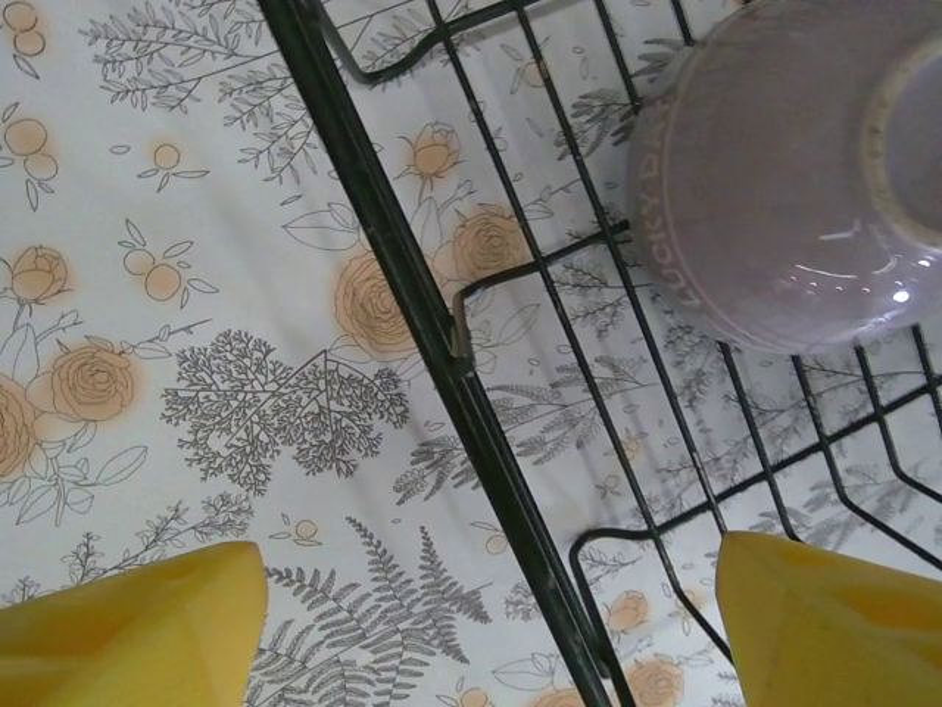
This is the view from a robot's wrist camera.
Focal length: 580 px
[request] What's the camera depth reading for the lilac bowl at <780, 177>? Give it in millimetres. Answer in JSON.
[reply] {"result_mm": 146}
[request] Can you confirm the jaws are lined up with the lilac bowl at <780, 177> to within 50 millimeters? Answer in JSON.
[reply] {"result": false}
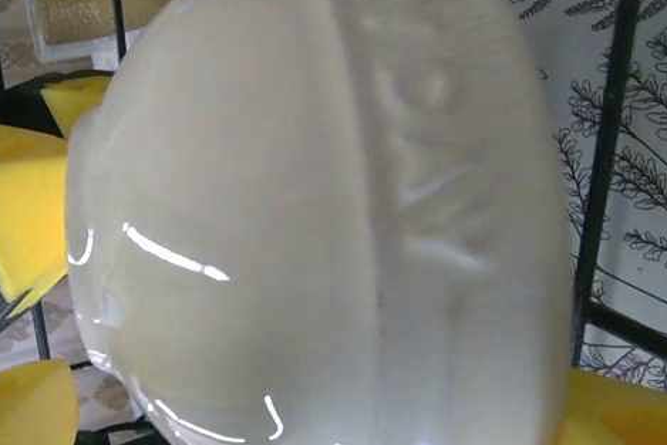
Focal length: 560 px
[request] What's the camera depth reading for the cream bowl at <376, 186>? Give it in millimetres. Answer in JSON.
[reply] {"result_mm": 60}
